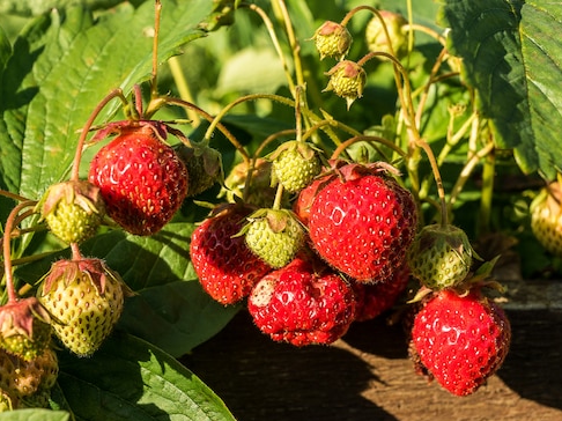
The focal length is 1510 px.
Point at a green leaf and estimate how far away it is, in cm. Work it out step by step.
Position in the image: (154, 286)
Edges: (82, 244), (223, 325)
Apparent size = √((223 − 82)² + (325 − 244)²) = 163 px
Physical size ≈ 5.0 cm
Depth = focal length × physical size ÷ apparent size = 1510 × 5.0 ÷ 163 = 46.3 cm
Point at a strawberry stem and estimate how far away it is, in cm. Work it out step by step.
Position in the image: (7, 244)
Edges: (8, 300), (20, 202)
Apparent size = √((20 − 8)² + (300 − 202)²) = 99 px
Physical size ≈ 2.6 cm
Depth = focal length × physical size ÷ apparent size = 1510 × 2.6 ÷ 99 = 39.7 cm
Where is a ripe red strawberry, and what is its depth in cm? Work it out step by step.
Position in the image: (363, 222)
Edges: (348, 164), (377, 281)
Apparent size = √((377 − 348)² + (281 − 164)²) = 121 px
Physical size ≈ 3.3 cm
Depth = focal length × physical size ÷ apparent size = 1510 × 3.3 ÷ 121 = 41.2 cm
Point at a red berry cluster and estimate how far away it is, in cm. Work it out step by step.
Position in the image: (324, 260)
Edges: (208, 293), (416, 221)
Apparent size = √((416 − 208)² + (293 − 221)²) = 220 px
Physical size ≈ 6.2 cm
Depth = focal length × physical size ÷ apparent size = 1510 × 6.2 ÷ 220 = 42.6 cm
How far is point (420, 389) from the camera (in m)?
0.49
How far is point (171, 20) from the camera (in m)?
0.49
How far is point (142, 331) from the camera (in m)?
0.46
